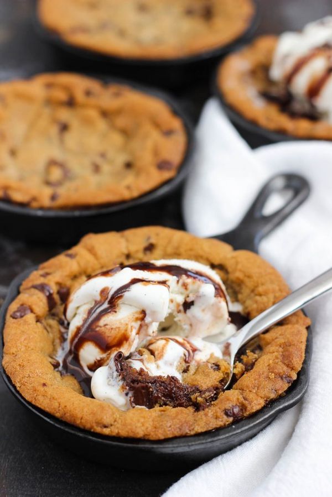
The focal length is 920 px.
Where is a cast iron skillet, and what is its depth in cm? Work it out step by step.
Position in the image: (150, 67)
Edges: (37, 32), (247, 40)
Size in the image = √((247 - 37)² + (40 - 32)²) = 210 px
Physical size ≈ 12.7 cm
Depth = focal length × physical size / size in the image = 920 × 12.7 / 210 = 55.6 cm
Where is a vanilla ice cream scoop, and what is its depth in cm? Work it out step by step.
Position in the image: (143, 308)
Edges: (68, 329), (223, 287)
Size in the image = √((223 - 68)² + (329 - 287)²) = 161 px
Physical size ≈ 6.2 cm
Depth = focal length × physical size / size in the image = 920 × 6.2 / 161 = 35.4 cm
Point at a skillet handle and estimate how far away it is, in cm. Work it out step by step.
Position in the image: (271, 221)
Edges: (232, 245), (302, 177)
Size in the image = √((302 - 232)² + (245 - 177)²) = 98 px
Physical size ≈ 4.6 cm
Depth = focal length × physical size / size in the image = 920 × 4.6 / 98 = 43.2 cm
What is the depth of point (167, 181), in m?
0.460
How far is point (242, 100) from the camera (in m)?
0.513
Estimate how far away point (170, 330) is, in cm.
36.9
